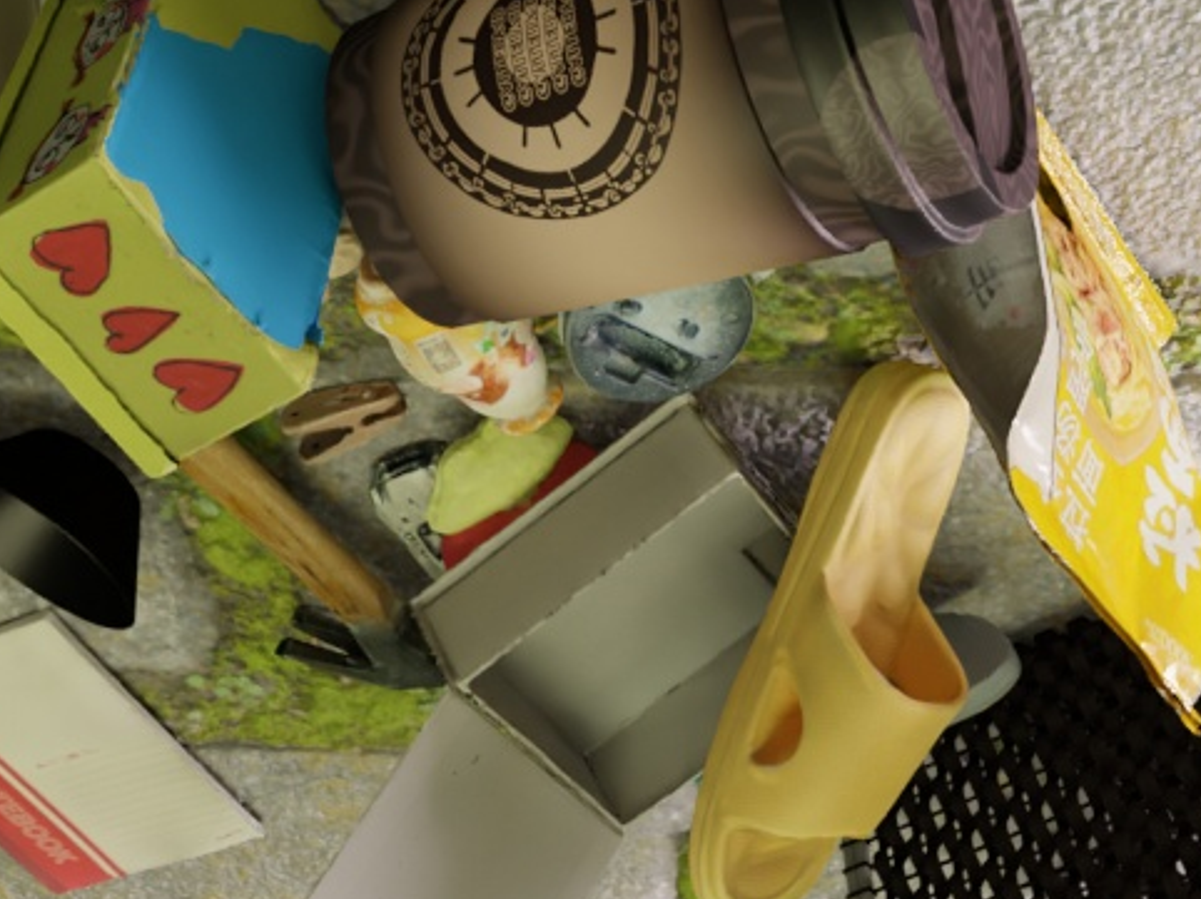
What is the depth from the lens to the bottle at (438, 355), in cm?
100.1
